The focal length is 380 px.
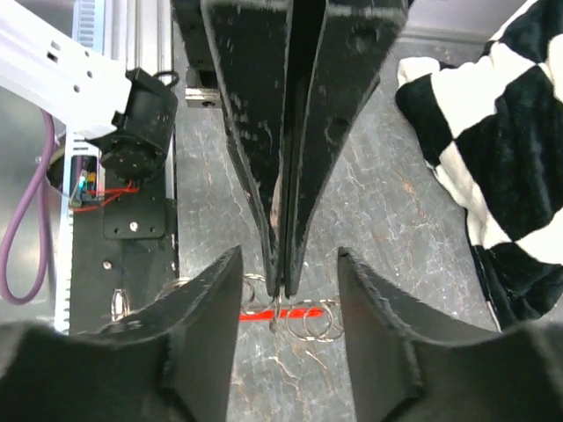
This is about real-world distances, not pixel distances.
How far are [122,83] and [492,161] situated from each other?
42.6 cm

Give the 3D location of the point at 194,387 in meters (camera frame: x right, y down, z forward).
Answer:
(-0.018, 0.038, 0.081)

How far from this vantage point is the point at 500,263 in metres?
0.523

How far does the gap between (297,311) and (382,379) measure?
410 mm

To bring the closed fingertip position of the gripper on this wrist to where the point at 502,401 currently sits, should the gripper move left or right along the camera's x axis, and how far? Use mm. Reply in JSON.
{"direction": "right", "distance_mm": 21}

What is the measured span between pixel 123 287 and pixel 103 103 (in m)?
0.216

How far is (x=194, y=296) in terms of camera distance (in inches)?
3.80

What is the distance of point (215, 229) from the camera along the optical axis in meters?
0.487

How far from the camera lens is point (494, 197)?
1.558 feet

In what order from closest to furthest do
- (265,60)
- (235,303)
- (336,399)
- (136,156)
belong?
(265,60) → (235,303) → (136,156) → (336,399)

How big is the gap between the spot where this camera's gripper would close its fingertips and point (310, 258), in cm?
35.8

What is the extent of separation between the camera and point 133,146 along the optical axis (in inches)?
14.32

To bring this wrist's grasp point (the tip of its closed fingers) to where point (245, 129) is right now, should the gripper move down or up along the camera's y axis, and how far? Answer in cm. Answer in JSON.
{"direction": "up", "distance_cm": 4.3}

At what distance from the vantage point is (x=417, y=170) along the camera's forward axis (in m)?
0.577

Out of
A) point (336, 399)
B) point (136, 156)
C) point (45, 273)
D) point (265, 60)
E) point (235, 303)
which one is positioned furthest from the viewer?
point (336, 399)

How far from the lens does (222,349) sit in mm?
109

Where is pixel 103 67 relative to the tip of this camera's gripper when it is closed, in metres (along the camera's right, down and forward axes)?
(-0.157, -0.141, 0.182)

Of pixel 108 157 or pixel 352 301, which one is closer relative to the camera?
pixel 352 301

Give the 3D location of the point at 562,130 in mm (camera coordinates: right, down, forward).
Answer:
(323, -93, 424)

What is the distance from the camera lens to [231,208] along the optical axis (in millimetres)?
499

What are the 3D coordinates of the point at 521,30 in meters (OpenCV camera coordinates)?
(0.313, -0.236, 0.483)

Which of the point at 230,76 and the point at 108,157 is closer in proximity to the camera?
the point at 230,76

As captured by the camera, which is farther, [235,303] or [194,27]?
[235,303]

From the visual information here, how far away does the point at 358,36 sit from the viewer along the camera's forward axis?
97mm

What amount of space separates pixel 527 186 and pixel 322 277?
27.6 cm

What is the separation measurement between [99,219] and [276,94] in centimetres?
40.5

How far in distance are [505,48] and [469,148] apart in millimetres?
141
